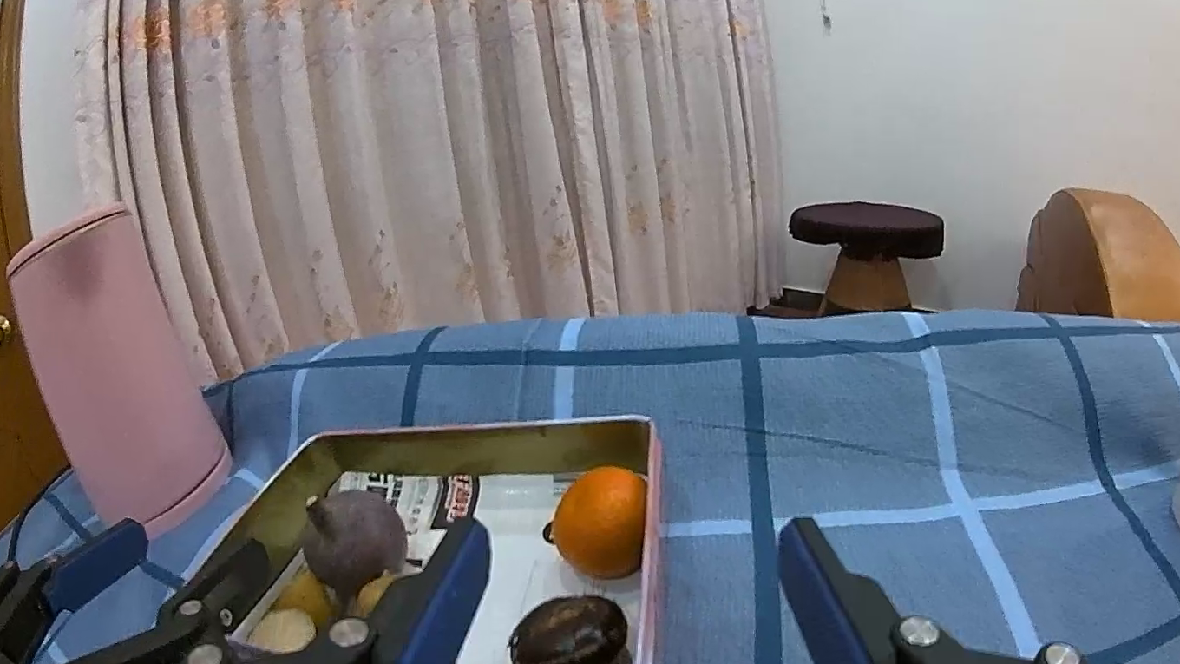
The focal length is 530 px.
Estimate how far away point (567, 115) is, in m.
1.30
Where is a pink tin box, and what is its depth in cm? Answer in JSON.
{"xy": [521, 469], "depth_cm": 27.3}
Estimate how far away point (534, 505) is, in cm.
26.6
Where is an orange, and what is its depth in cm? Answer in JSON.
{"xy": [599, 519], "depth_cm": 20.6}
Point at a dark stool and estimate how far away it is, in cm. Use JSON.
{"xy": [878, 237], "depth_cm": 169.0}
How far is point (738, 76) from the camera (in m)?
1.89
